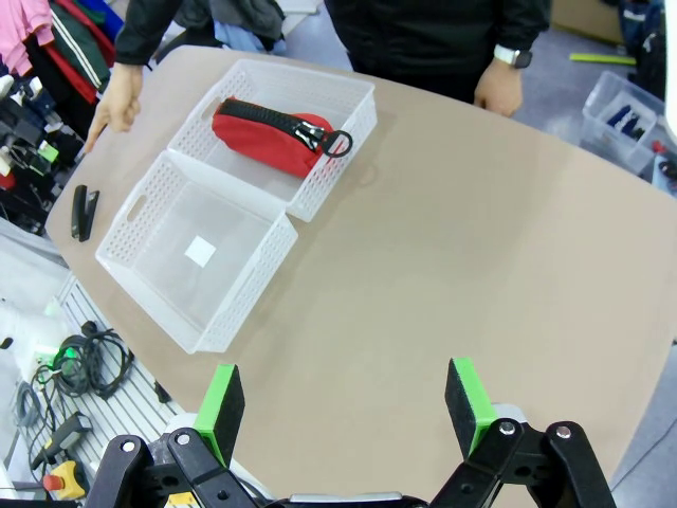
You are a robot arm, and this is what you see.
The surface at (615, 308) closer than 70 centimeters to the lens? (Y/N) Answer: Y
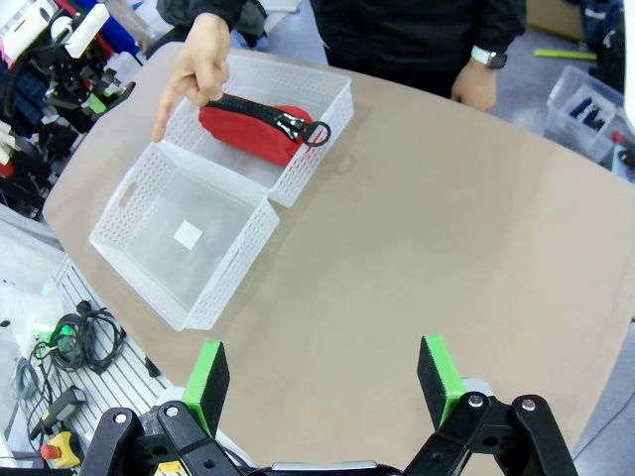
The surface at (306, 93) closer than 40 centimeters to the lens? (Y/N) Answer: N
